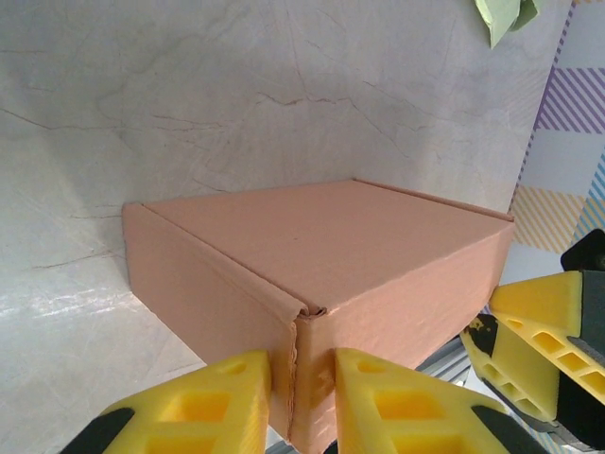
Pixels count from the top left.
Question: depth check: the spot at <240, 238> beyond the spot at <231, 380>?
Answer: Yes.

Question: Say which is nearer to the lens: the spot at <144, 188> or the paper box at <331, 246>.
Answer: The paper box at <331, 246>.

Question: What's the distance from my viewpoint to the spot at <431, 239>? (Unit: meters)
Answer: 0.147m.

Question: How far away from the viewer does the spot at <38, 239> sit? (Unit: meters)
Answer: 0.129m.

